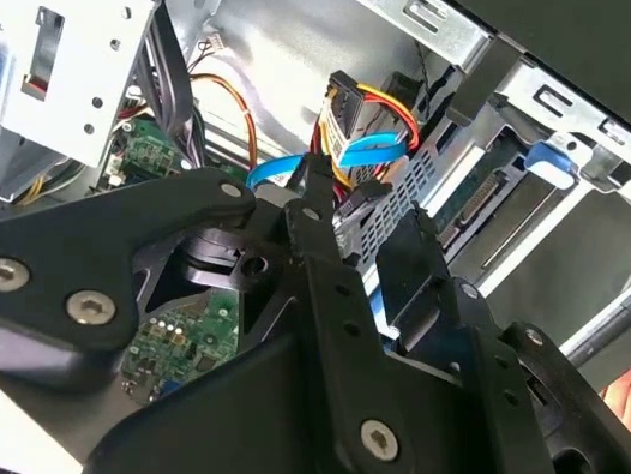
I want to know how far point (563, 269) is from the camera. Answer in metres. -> 0.241 metres
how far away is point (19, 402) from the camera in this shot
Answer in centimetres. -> 6.0 centimetres
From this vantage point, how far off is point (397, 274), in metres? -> 0.137 metres
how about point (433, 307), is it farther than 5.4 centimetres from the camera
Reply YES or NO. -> YES
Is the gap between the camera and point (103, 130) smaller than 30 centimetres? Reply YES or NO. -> YES
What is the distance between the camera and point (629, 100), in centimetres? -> 13.3 centimetres
